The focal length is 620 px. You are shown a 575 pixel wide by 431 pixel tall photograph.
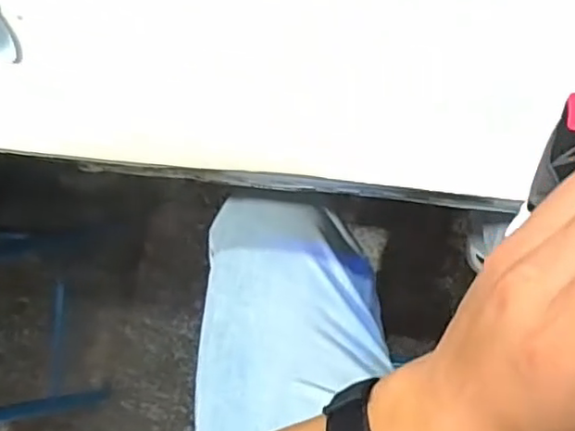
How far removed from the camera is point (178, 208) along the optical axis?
1.200m

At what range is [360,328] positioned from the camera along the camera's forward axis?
1.964 feet

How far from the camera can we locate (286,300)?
58.1 centimetres

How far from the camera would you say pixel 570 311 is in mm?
191

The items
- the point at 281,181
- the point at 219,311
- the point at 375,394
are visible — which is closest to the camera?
the point at 375,394

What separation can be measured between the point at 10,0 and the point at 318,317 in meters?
0.358

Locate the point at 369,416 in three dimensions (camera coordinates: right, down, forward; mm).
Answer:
(38, 90, 276)

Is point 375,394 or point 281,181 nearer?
point 375,394

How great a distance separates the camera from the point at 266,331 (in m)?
0.564

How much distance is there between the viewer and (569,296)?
0.635ft

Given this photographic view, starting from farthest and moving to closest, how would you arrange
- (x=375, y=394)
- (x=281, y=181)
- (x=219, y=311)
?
(x=219, y=311) > (x=281, y=181) > (x=375, y=394)

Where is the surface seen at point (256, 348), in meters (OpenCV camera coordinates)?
(-0.027, 0.120, 0.558)

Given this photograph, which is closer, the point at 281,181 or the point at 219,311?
the point at 281,181

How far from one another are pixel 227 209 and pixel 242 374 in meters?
0.191

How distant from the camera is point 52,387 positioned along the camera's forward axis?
1102 millimetres

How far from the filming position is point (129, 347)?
1153mm

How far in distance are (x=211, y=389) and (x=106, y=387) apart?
0.659 metres

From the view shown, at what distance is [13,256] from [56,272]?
79 millimetres

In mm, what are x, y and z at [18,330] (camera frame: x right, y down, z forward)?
(-496, 214, 1196)

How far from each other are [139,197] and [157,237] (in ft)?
0.273

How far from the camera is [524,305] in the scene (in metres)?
0.205

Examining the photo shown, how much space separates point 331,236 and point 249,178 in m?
0.194
